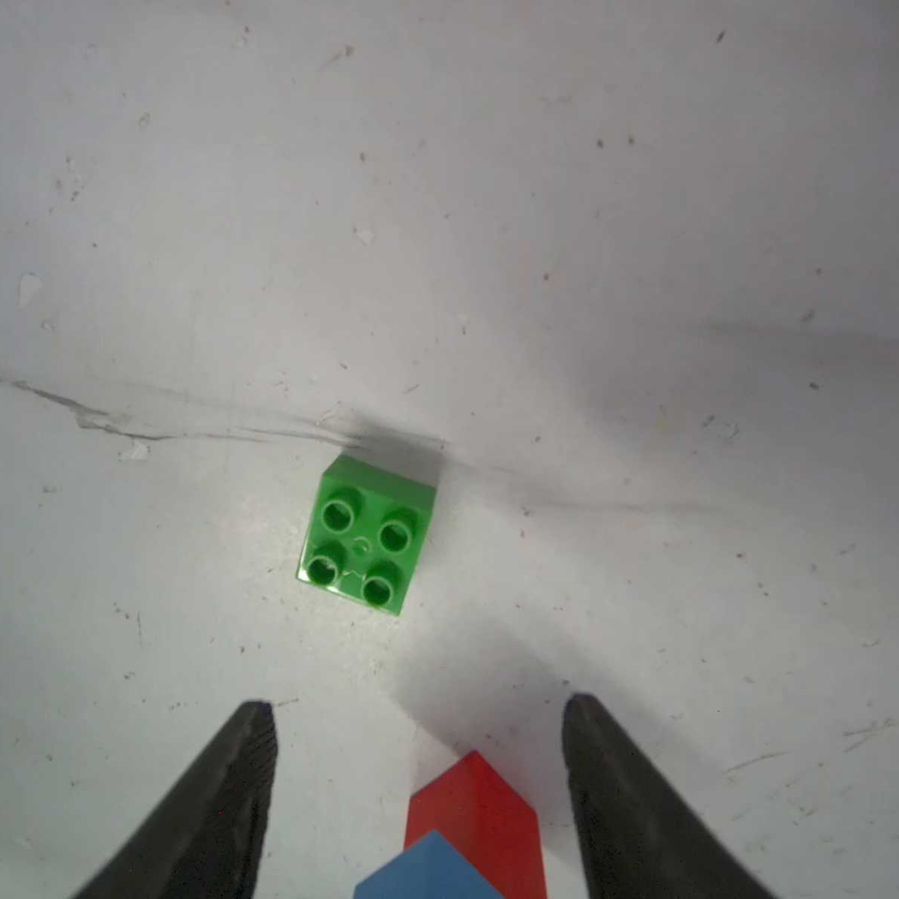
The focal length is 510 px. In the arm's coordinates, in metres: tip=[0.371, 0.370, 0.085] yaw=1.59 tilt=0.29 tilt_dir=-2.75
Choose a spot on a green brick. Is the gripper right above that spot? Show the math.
Green brick: pixel (370, 519)
Going straight down, the gripper lands at: (440, 570)
Error right in the image ≈ -0.018 m
Error up in the image ≈ 0.022 m
Image right, in the arm's axes = (cos(yaw), sin(yaw)) = (cos(1.59), sin(1.59)) = (-0.019, 1.000)
Image up, in the arm's axes = (-sin(yaw), cos(yaw)) = (-1.000, -0.019)
Move = error right × image right + error up × image up = -0.018 × (-0.019, 1.000) + 0.022 × (-1.000, -0.019) = (-0.022, -0.018) m
New position = tip + move = (0.371, 0.370) + (-0.022, -0.018) = (0.349, 0.352) m
Distance to move = √((-0.022)² + (-0.018)²) = 0.028 m
Lined up (within 0.02 m)? 0.028 ≥ 0.02, so no
